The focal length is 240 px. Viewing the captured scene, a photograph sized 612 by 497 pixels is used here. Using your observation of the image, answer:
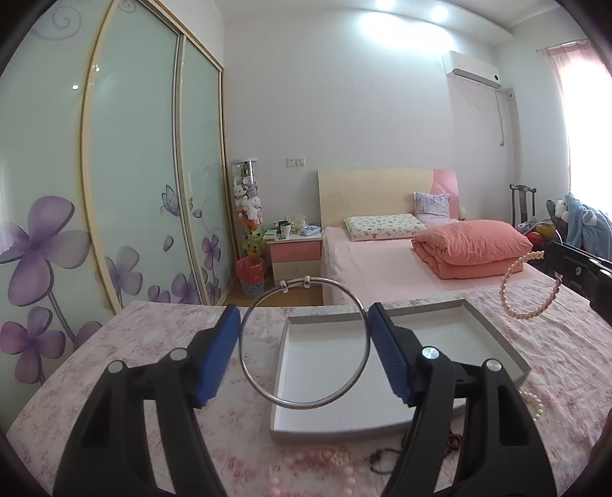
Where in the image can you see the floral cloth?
[95, 344]

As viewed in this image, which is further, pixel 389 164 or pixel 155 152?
pixel 389 164

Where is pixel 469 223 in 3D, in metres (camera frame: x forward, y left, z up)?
(1.215, -1.034, 0.166)

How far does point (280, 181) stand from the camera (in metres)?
2.168

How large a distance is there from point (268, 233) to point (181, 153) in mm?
1026

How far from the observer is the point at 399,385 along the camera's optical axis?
0.070 metres

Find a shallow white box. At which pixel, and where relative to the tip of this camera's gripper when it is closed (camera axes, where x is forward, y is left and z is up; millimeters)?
[440,337], offset (181, -216, -105)

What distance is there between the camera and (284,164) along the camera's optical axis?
6.962 ft

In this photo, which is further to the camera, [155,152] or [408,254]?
[408,254]

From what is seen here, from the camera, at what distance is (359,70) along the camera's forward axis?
1.803 metres

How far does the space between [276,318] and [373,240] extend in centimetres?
144.8

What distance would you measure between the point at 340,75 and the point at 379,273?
1934mm

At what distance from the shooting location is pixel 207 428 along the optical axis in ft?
0.631

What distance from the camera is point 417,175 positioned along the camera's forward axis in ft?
6.702

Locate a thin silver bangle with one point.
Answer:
(306, 344)

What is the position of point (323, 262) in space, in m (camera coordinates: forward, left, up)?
(1.740, -0.138, -0.100)

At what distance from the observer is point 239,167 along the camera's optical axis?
1984 mm

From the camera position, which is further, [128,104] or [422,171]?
[422,171]

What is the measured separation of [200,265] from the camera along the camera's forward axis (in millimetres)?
1563

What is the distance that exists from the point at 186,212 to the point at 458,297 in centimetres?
150.9
